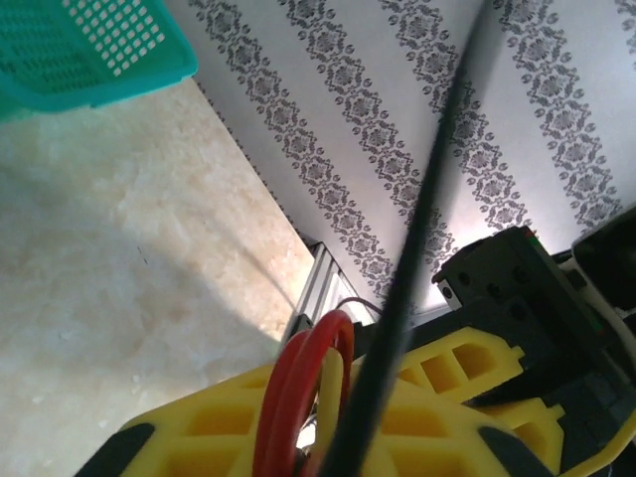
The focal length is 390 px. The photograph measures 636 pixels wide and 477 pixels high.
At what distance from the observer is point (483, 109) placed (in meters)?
0.632

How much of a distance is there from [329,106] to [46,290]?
0.521 metres

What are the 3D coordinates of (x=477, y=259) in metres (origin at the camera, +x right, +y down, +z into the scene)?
(0.066, 0.007, 0.155)

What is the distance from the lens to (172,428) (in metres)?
0.063

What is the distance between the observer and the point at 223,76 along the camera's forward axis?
696mm

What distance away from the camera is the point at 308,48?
64.4 centimetres

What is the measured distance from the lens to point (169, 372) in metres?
0.389

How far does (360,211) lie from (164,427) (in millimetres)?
720

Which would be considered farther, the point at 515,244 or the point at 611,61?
the point at 611,61

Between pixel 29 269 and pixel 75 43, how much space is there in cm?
28.3

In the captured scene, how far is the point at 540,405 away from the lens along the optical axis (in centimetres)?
11.8

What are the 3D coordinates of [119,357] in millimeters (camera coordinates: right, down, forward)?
(-174, 105, 351)

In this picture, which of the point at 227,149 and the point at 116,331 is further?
the point at 227,149

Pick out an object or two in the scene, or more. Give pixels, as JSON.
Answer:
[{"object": "black wire", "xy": [423, 210]}]

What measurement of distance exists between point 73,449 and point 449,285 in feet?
0.991

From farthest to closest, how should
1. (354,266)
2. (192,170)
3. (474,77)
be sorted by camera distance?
(354,266) > (474,77) > (192,170)

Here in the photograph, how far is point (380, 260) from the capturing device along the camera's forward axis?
0.813m

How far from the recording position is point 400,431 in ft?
0.240
